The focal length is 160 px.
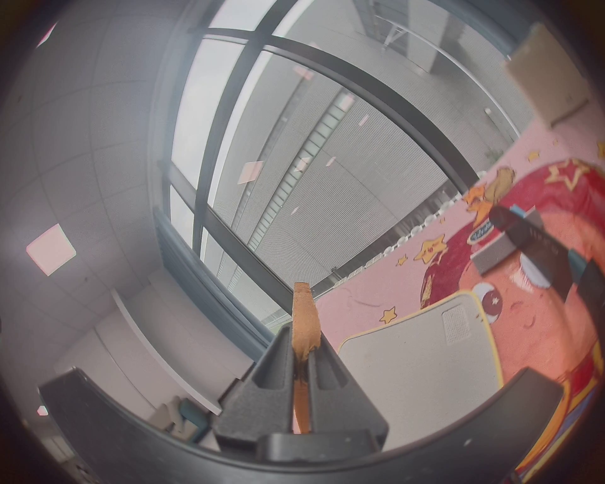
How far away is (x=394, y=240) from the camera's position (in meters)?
0.82

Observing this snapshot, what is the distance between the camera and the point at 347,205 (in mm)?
871

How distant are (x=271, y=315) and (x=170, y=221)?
189.8 cm

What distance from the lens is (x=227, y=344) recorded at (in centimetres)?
261.4

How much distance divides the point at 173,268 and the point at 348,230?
279.7 centimetres

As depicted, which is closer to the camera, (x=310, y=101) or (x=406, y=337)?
(x=406, y=337)

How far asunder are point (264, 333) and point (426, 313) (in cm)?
181.9

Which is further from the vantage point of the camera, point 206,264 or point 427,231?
point 206,264

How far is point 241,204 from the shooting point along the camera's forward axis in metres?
1.27

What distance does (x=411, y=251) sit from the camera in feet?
1.16

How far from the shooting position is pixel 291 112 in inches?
29.76

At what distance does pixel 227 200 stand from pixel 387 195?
122.6 cm

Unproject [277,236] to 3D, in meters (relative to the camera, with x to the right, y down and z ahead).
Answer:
(-0.171, -0.042, 1.239)

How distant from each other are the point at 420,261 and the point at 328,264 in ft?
2.76

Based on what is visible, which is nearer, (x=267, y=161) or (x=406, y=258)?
(x=406, y=258)

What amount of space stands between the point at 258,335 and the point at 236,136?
1.90 metres

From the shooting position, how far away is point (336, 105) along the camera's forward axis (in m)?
0.65

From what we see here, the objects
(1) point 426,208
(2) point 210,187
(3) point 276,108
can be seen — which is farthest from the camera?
(2) point 210,187

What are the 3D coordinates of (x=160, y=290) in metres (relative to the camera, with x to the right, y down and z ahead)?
(-2.741, 0.952, 2.540)

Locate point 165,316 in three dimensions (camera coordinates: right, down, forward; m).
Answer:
(-2.513, 1.390, 2.368)

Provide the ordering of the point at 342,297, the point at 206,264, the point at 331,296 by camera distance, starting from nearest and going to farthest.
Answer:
1. the point at 342,297
2. the point at 331,296
3. the point at 206,264

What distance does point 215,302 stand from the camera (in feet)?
5.64

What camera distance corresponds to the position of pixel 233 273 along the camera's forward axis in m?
1.92
